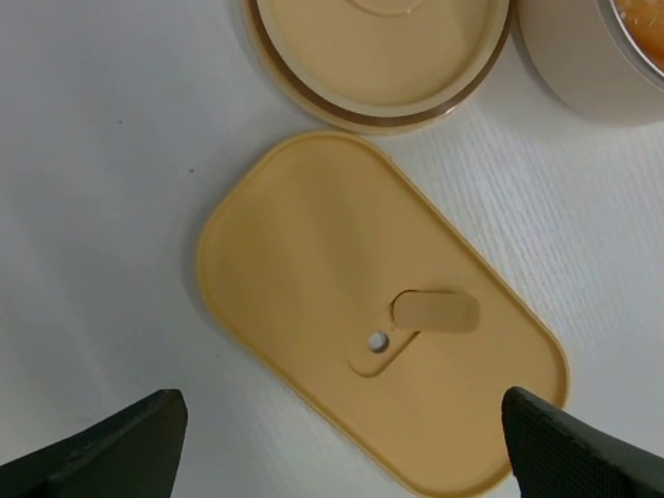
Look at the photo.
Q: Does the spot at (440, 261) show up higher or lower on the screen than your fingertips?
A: higher
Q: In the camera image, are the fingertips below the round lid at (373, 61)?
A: yes
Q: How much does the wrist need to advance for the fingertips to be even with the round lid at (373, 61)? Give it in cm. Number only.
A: 15.3
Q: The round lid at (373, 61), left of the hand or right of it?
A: right
